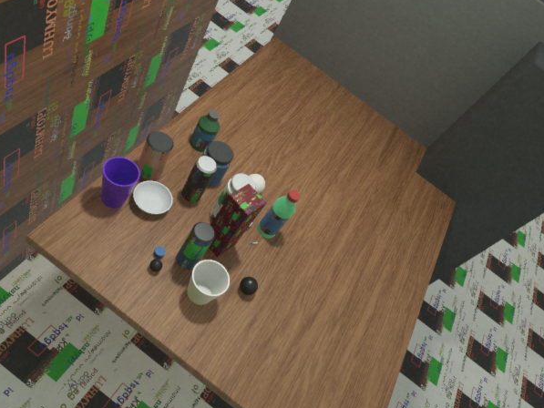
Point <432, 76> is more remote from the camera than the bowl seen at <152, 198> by 488 millimeters.
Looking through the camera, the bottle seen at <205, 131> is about 1285 millimeters away.
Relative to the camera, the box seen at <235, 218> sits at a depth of 1066 millimeters.
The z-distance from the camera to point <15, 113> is 1170 millimeters.
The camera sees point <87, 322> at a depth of 1858 millimeters.
